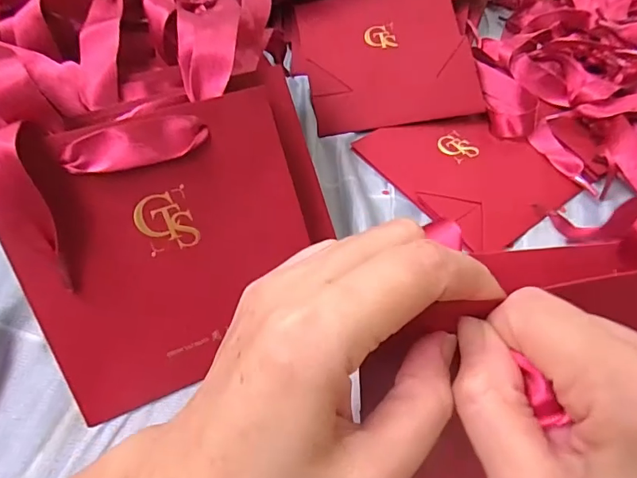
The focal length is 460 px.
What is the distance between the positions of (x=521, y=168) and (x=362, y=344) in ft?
0.96

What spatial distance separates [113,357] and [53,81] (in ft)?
0.47

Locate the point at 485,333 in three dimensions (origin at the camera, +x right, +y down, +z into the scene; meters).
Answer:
(0.053, 0.030, 0.144)

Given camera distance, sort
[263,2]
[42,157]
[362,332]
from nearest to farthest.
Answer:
[362,332] < [42,157] < [263,2]

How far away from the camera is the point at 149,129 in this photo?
0.736ft

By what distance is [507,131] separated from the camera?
37.2 centimetres

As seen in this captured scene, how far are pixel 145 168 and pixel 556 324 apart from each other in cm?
19.1

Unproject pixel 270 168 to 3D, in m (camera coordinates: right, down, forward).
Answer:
(-0.025, -0.038, 0.251)

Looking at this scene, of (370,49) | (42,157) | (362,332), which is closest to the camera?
(362,332)

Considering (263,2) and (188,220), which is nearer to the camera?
(188,220)

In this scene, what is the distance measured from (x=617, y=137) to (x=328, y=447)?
33.4 cm

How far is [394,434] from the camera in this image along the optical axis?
0.416ft

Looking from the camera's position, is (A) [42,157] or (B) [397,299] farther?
(A) [42,157]

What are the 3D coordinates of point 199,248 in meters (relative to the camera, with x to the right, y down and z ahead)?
(-0.062, 0.005, 0.242)

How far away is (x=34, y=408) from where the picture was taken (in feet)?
0.80

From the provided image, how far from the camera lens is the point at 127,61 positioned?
0.871ft

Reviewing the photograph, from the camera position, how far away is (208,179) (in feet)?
0.79

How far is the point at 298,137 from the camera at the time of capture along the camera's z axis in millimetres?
270

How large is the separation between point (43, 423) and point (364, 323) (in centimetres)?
21.2

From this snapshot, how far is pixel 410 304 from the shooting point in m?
0.12

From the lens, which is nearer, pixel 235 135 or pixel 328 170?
pixel 235 135

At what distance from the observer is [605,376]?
4.29 inches

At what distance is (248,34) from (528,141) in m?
0.23
